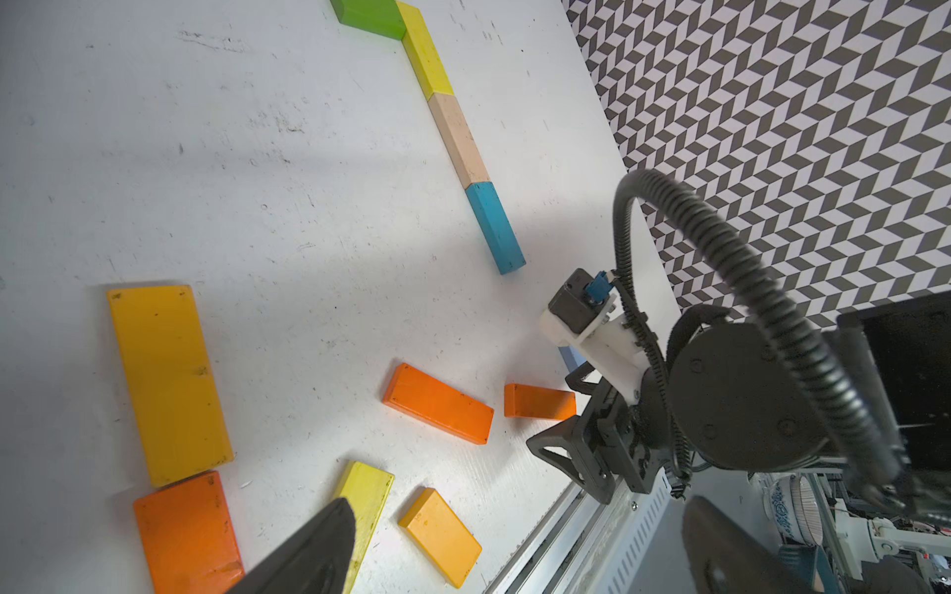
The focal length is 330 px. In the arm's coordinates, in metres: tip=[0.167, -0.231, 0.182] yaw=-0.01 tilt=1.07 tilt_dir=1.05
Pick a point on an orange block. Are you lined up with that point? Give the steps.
Orange block: at (186, 533)
Going straight down, the gripper lands at: (332, 484)
Gap right in the picture ≈ -0.064 m
Gap up in the picture ≈ -0.017 m
Picture right, in the arm's axes = (cos(yaw), sin(yaw)) = (cos(-0.01), sin(-0.01)) = (1.000, -0.010)
Picture up, in the arm's axes = (-sin(yaw), cos(yaw)) = (0.010, 1.000)
Move = gap right × picture right + gap up × picture up = -0.064 × (1.000, -0.010) + (-0.017) × (0.010, 1.000) = (-0.064, -0.016) m
New position = tip + move = (0.167, -0.231) + (-0.064, -0.016) = (0.103, -0.247) m
Distance to move = √((-0.064)² + (-0.016)²) = 0.066 m
Lined up (within 0.02 m)? 0.066 ≥ 0.02, so no
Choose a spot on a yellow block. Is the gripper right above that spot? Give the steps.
Yellow block: at (166, 364)
Going straight down, the gripper lands at: (332, 484)
Gap right in the picture ≈ -0.091 m
Gap up in the picture ≈ 0.055 m
Picture right, in the arm's axes = (cos(yaw), sin(yaw)) = (cos(-0.01), sin(-0.01)) = (1.000, -0.010)
Picture up, in the arm's axes = (-sin(yaw), cos(yaw)) = (0.010, 1.000)
Move = gap right × picture right + gap up × picture up = -0.091 × (1.000, -0.010) + 0.055 × (0.010, 1.000) = (-0.090, 0.056) m
New position = tip + move = (0.167, -0.231) + (-0.090, 0.056) = (0.077, -0.175) m
Distance to move = √((-0.090)² + 0.056²) = 0.106 m
Lined up (within 0.02 m)? 0.106 ≥ 0.02, so no
